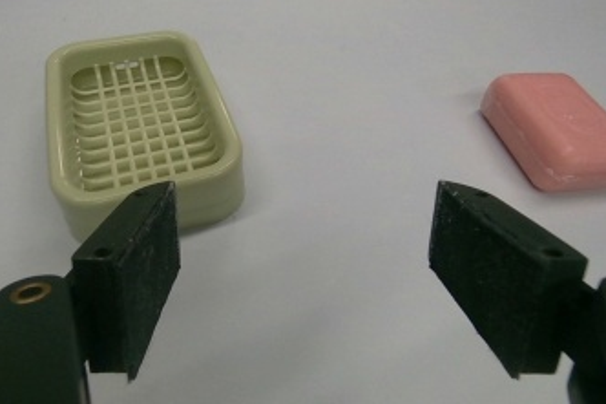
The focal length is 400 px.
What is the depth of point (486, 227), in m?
0.08
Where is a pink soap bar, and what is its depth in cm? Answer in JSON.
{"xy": [574, 148], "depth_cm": 20.5}
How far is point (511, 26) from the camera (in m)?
0.34
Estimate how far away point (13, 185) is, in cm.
20.0
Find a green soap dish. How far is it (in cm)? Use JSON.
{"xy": [143, 132], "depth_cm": 20.6}
